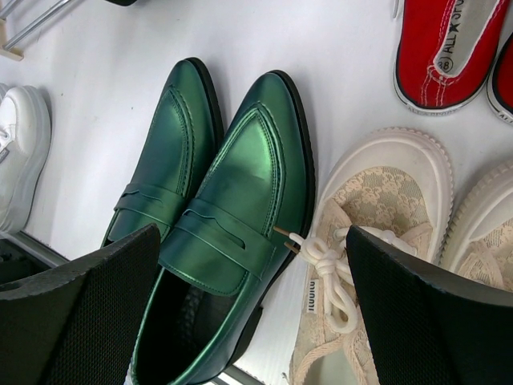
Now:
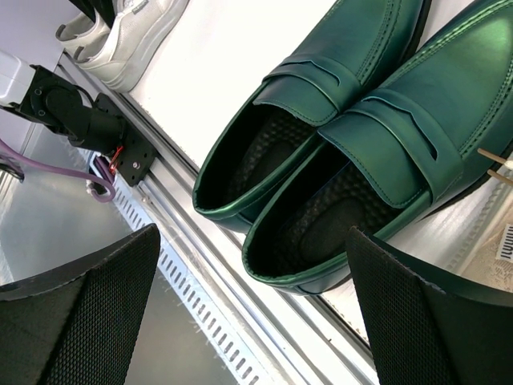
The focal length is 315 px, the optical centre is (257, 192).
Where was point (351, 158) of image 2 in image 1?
[178, 275]
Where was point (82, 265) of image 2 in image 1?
on the gripper
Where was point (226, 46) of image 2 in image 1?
[91, 169]
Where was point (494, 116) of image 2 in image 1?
[277, 197]
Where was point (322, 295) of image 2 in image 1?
[235, 365]
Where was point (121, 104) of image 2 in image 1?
[20, 243]
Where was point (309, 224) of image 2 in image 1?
[193, 315]
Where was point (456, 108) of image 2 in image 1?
[248, 201]
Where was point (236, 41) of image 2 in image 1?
[98, 163]
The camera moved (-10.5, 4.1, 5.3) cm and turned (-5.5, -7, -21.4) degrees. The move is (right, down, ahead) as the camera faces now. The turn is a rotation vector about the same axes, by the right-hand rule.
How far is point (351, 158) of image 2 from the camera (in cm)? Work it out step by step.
Same point in image 1: (178, 275)
Lens distortion: small
Without the rotation = (178, 275) rotated by (5.5, 7, 21.4) degrees = (200, 216)
Disparity in x = 200 - 351 = -151 px
Pixels from centre = 200 - 257 = -57 px
Depth = (focal length * move right - pixels from centre * move ahead) / disparity = (315 * (-10.5) - (-57) * 5.3) / (-151) = (-3307.5 - (-302.1)) / (-151) = -3005.4 / (-151) = 19.9 cm
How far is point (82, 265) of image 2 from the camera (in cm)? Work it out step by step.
Same point in image 1: it moves with the camera, so can't triangulate
Depth by eye ≈ 9.2 cm
